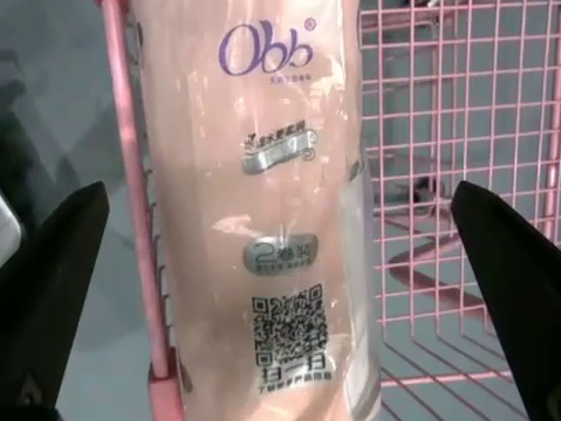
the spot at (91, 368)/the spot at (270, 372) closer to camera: The spot at (270, 372)
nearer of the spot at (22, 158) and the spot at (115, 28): The spot at (115, 28)
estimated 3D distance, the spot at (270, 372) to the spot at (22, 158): 81.8 centimetres
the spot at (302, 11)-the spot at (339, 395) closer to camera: The spot at (302, 11)
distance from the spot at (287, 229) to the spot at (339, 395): 6.6 centimetres
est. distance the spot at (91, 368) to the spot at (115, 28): 92.1 centimetres
